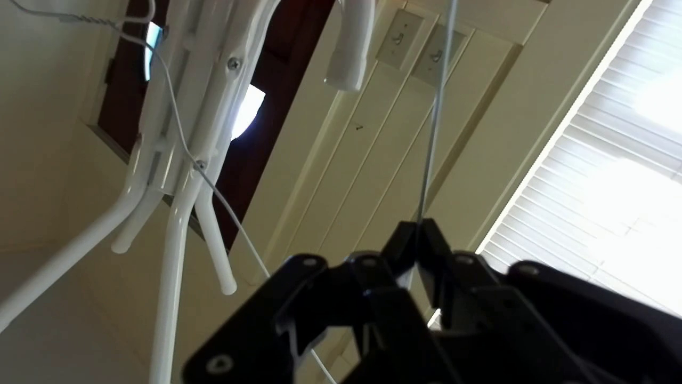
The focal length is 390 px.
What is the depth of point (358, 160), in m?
0.929
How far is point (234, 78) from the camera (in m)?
0.281
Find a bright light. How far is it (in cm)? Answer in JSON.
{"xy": [257, 96], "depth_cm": 110.2}
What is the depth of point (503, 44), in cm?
74.9
